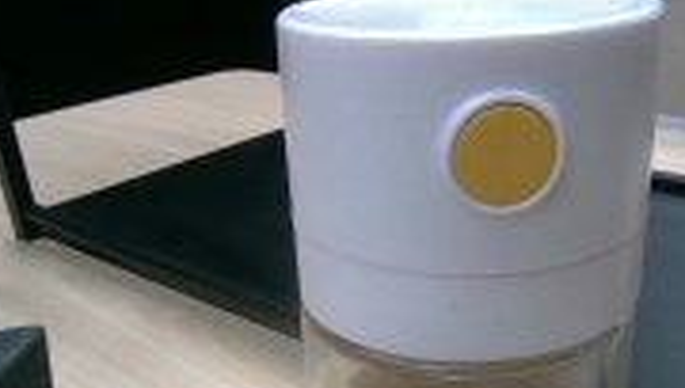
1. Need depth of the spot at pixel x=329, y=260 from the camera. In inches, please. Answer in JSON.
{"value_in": 5.4}
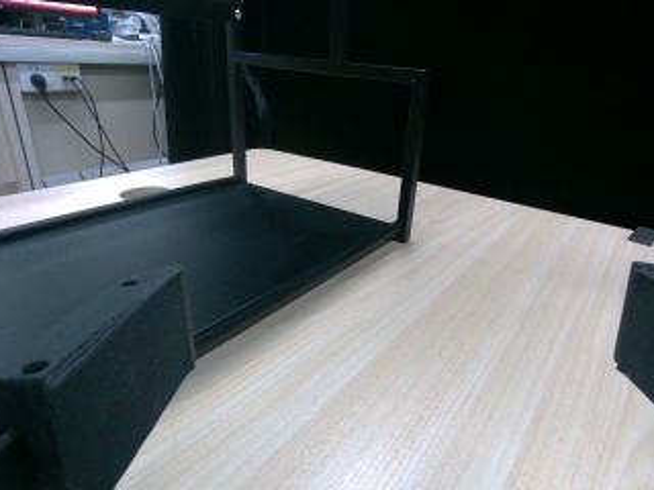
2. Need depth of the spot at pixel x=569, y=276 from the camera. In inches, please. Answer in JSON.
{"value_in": 13.1}
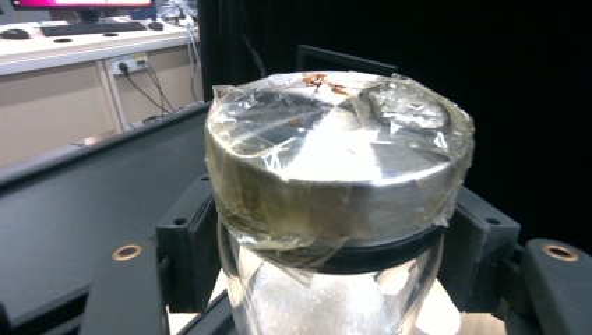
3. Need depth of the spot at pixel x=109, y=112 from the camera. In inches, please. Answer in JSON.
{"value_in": 58.5}
